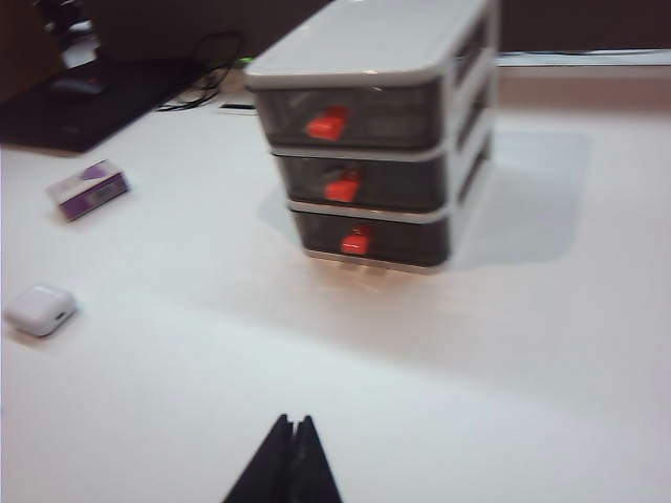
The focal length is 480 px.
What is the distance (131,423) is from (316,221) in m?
0.19

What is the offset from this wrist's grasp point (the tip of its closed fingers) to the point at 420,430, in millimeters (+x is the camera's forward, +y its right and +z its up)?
(174, 54, -64)

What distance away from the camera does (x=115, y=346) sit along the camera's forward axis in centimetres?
37.3

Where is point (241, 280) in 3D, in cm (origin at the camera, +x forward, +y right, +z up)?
(40.3, -8.5, -2.6)

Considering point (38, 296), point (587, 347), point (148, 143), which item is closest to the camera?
point (587, 347)

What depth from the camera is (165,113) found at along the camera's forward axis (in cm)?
73.9

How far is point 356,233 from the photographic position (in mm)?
364

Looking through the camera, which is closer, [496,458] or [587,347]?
[496,458]

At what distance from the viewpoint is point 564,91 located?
53.2 centimetres

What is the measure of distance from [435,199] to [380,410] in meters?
0.14

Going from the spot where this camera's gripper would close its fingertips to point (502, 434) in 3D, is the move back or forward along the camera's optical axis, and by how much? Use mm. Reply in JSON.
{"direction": "forward", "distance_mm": 162}

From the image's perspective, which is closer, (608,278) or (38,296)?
(608,278)

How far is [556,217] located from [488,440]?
7.89 inches

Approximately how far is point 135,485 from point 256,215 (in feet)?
0.86

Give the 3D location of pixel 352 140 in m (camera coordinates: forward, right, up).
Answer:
(0.304, 0.007, 0.070)

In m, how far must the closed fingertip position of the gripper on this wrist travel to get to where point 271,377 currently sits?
0.23

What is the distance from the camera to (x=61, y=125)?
0.73 m

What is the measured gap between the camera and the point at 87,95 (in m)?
0.79

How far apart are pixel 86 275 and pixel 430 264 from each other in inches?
12.76

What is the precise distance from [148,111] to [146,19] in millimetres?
210

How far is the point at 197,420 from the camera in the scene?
30.5cm

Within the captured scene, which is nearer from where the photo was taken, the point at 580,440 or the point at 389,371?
the point at 580,440

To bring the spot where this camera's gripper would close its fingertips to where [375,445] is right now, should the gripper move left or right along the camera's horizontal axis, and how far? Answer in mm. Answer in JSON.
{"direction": "right", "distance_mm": 28}

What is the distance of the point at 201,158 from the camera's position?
596mm

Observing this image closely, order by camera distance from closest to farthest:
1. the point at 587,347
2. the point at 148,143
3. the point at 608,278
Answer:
the point at 587,347 → the point at 608,278 → the point at 148,143

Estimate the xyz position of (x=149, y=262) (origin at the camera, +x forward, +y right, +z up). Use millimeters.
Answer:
(450, -181, -12)

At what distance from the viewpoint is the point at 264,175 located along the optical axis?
531 millimetres
